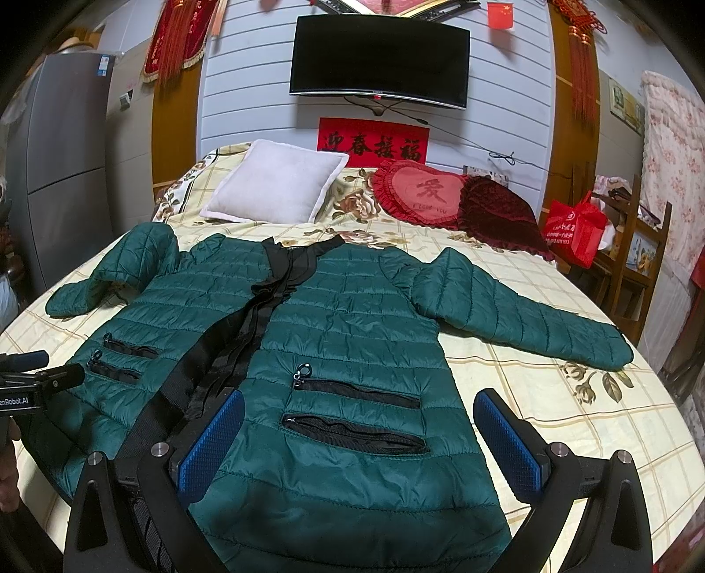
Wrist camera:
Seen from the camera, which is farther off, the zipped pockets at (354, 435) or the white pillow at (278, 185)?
The white pillow
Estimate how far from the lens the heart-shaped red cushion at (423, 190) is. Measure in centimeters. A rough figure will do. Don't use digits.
One hundred centimetres
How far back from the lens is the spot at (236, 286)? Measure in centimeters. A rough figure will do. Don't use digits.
Thirty-seven centimetres
